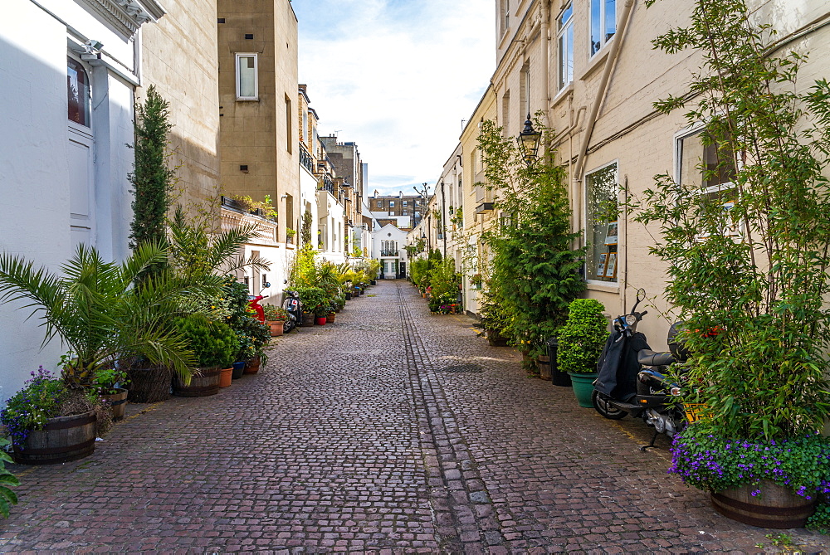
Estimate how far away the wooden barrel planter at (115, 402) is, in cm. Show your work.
Opposite edges: (114, 388), (114, 421)
True size ≈ 37.3 cm
Size in the image = 421 - 388 = 33 px
Focal length ≈ 560 px
Distance from the camera = focal length * true size / size in the image = 560 * 37.3 / 33 = 633.0 cm
